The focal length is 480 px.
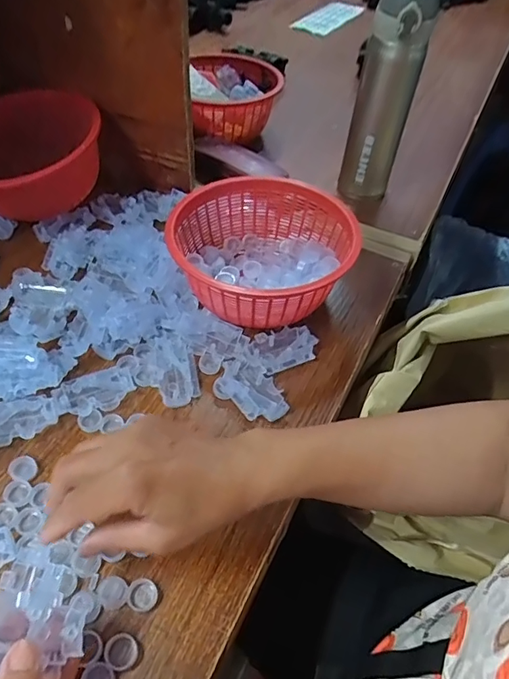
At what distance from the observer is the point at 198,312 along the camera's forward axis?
490 mm

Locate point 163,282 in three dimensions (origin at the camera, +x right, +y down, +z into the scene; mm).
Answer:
(-94, -58, 496)

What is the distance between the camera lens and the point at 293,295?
16.64 inches

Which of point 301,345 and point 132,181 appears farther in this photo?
point 132,181

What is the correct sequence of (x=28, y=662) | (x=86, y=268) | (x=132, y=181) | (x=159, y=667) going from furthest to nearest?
(x=132, y=181) → (x=86, y=268) → (x=159, y=667) → (x=28, y=662)

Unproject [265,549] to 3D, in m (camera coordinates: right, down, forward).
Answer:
(0.008, 0.154, 0.346)

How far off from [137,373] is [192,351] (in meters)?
0.055

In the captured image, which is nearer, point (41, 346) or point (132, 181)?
point (41, 346)

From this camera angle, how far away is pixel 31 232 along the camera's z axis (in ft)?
1.913

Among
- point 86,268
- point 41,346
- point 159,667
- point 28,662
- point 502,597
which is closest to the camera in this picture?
point 28,662

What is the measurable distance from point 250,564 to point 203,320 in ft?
0.764

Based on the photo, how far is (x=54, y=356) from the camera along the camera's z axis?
0.440 m

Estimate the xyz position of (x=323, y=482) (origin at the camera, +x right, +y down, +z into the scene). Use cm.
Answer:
(4.5, 9.3, 31.1)

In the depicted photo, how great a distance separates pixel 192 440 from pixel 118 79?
468 mm

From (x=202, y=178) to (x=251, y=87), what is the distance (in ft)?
0.606

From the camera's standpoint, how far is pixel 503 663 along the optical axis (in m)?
0.226

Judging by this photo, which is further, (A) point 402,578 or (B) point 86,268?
(B) point 86,268

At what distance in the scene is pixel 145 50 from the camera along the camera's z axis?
0.539m

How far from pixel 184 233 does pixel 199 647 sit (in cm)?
38.0

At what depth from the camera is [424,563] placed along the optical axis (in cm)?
48.9

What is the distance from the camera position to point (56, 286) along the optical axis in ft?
1.693

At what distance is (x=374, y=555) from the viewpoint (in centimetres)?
48.9
